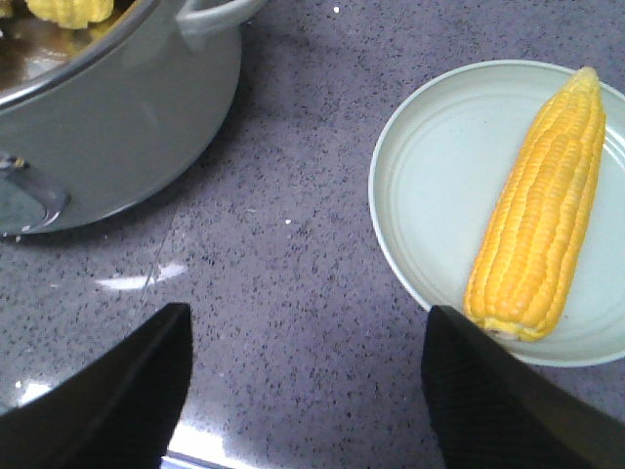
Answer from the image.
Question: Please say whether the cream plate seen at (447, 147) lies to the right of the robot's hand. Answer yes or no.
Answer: Yes

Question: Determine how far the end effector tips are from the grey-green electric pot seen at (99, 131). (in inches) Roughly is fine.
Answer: About 6 inches

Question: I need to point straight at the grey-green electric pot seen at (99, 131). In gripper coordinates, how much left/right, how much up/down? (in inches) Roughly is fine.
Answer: Left by 4 inches, then up by 1 inch

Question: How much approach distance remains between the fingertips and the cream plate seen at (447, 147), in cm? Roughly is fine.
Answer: About 22 centimeters

